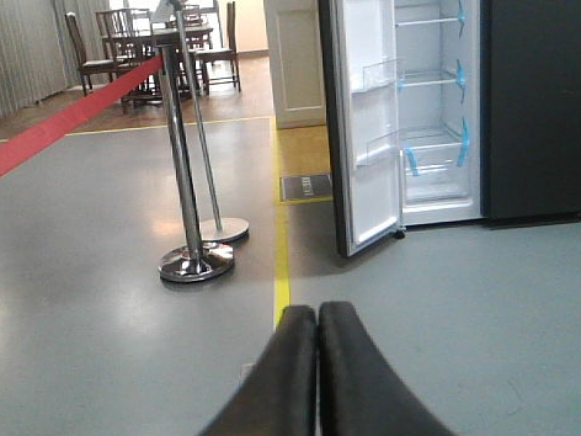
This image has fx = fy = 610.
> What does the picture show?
An indoor space with a grey floor, an open fridge, metal posts with a red belt, and a table with chairs in the background.
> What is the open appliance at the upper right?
A refrigerator
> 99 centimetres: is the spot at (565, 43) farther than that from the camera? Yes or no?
yes
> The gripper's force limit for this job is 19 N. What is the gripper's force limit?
19 N
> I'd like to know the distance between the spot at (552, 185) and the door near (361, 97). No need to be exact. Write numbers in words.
ninety-four centimetres
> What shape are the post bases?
The bases of the posts are round.
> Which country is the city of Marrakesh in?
Morocco
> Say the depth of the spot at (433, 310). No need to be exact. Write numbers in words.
one hundred ninety-six centimetres
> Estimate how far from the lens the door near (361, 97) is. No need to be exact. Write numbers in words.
two hundred sixteen centimetres
